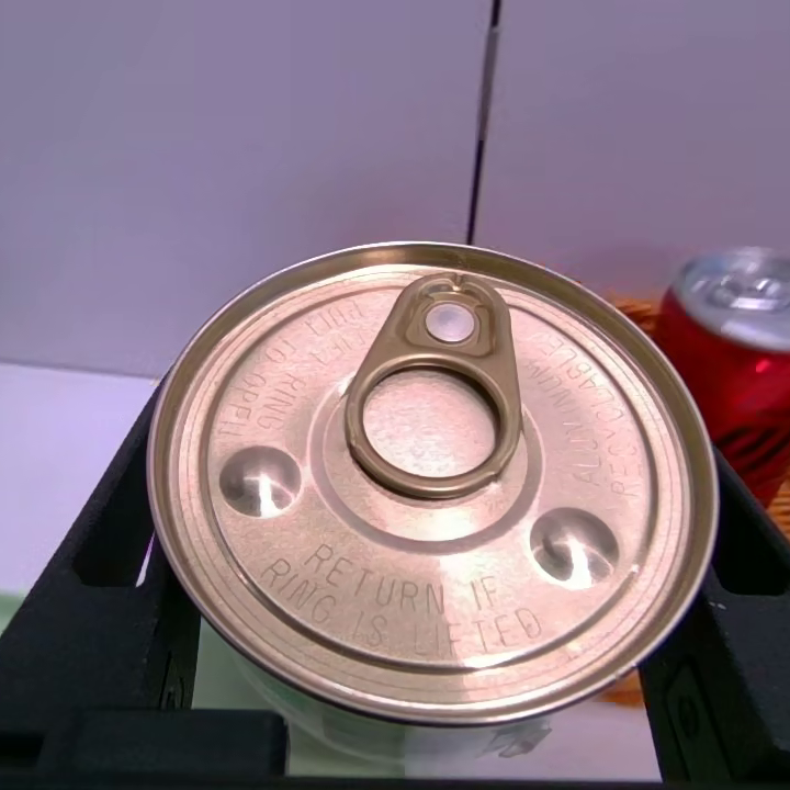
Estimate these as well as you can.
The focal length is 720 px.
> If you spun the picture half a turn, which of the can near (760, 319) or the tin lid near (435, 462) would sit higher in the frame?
the tin lid
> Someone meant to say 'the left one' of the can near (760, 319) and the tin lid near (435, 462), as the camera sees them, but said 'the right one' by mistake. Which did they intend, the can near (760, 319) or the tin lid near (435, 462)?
the tin lid
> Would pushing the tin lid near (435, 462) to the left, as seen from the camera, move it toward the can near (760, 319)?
no
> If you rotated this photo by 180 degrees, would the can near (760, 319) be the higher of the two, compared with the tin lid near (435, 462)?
no
